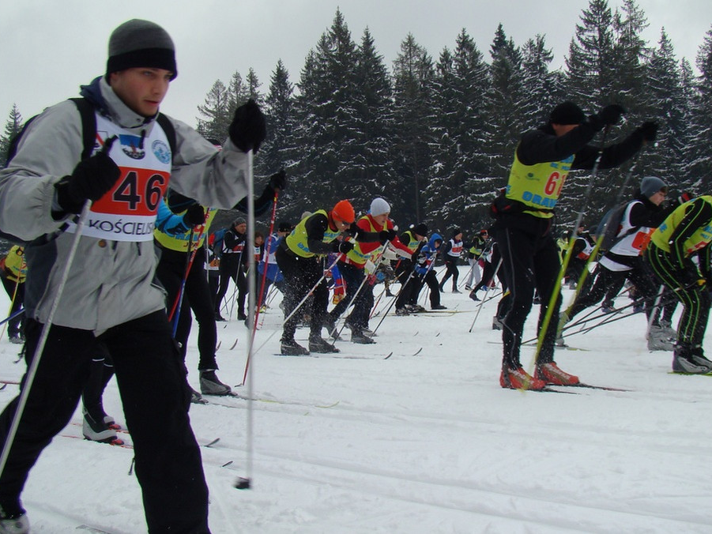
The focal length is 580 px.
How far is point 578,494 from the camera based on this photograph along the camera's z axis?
2276 millimetres

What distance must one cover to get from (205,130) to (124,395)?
53775 mm

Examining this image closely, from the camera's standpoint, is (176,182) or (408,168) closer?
(176,182)

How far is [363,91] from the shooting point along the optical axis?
1456 inches

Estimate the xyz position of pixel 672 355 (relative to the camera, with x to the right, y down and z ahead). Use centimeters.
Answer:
(321, 90, 574)

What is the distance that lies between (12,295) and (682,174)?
37555 mm

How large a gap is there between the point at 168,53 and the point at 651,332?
5.99 meters

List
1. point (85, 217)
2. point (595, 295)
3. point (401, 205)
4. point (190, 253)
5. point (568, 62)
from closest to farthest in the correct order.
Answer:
point (85, 217)
point (190, 253)
point (595, 295)
point (568, 62)
point (401, 205)

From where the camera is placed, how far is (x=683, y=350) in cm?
465

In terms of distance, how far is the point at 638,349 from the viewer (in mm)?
6242

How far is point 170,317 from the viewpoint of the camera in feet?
14.1

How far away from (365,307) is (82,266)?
22.5 ft

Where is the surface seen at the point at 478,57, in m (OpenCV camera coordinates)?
(8.01, -13.70, 37.53)

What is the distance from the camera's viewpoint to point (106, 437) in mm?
3545

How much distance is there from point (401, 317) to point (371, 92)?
2846 centimetres

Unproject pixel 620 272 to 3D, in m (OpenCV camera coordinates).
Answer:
(3.11, 0.06, 6.67)

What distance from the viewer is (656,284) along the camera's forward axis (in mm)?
6266

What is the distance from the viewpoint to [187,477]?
1892 mm

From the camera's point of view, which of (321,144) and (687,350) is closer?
(687,350)

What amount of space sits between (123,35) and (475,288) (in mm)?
12523

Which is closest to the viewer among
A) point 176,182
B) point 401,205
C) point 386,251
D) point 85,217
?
point 85,217

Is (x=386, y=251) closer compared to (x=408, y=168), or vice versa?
(x=386, y=251)

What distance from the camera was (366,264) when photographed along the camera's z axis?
872 cm
